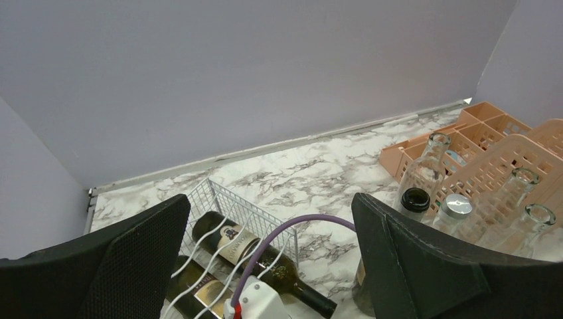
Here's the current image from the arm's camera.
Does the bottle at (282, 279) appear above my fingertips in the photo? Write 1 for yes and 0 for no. 0.
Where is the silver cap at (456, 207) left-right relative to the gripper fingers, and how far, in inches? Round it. The sideways correction needed to align the end effector with the silver cap at (456, 207) is 9 in right.
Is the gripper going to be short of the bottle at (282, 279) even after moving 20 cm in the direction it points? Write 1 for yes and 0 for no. 0
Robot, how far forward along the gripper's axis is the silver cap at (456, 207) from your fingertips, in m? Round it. Looking down the gripper's axis, the fingertips are behind the silver cap at (456, 207) by 0.11 m.
